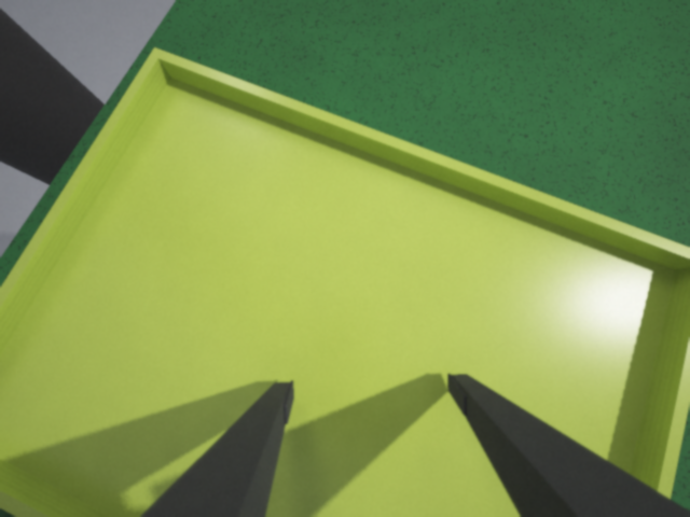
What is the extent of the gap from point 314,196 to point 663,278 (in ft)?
0.54

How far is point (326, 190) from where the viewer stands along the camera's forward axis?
0.16 m

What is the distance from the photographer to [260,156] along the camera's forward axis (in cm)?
16.5

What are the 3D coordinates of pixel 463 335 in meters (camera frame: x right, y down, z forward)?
(0.052, 0.034, 0.146)

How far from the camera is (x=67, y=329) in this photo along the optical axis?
148mm

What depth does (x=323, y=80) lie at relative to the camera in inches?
6.97

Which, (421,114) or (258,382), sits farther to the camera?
(421,114)

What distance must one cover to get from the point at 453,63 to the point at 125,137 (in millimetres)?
172

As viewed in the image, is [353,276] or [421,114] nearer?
[353,276]

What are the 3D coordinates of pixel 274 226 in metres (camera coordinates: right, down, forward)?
(-0.033, -0.015, 0.157)

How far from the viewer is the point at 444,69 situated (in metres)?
0.18

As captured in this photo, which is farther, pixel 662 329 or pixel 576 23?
pixel 576 23

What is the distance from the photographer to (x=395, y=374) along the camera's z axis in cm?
14.3

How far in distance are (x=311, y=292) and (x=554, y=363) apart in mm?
110

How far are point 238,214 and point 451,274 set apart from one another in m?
0.10

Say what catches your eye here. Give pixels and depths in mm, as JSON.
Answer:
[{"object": "tray", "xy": [328, 295], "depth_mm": 150}]

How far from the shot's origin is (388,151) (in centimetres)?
15.6

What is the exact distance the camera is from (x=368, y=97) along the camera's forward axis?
0.17 meters
